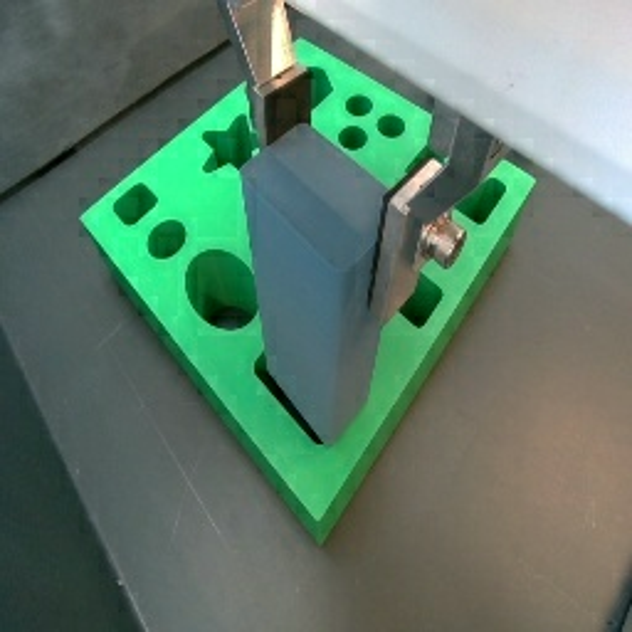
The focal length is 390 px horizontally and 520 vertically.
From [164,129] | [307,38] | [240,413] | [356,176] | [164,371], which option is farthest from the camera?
[307,38]

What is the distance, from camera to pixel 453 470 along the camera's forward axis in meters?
0.235

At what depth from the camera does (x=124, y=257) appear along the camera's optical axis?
254mm

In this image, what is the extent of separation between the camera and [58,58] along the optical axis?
368mm

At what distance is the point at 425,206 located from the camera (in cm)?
10.5

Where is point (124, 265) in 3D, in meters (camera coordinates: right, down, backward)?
(-0.120, -0.026, -0.251)

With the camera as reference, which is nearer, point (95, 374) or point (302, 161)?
point (302, 161)

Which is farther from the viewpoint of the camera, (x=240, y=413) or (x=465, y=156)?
(x=240, y=413)

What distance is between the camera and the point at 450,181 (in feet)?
0.325

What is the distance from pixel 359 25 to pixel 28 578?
0.710 ft

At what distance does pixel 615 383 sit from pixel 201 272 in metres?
0.281

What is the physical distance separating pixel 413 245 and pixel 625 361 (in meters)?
0.238

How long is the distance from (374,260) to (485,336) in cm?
18.5

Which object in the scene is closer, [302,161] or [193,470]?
[302,161]

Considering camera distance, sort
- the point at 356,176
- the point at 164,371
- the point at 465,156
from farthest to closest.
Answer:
the point at 164,371 → the point at 356,176 → the point at 465,156

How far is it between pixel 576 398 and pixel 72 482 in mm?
327

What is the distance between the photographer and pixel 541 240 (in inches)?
12.06

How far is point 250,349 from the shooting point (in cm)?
22.0

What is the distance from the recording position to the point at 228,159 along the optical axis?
12.59 inches

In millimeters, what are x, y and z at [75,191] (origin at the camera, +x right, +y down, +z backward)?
(-218, -89, -358)

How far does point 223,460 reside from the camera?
245 millimetres

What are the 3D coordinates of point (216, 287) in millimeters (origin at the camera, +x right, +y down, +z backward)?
(-66, -17, -275)

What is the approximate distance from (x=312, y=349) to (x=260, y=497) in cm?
11.3
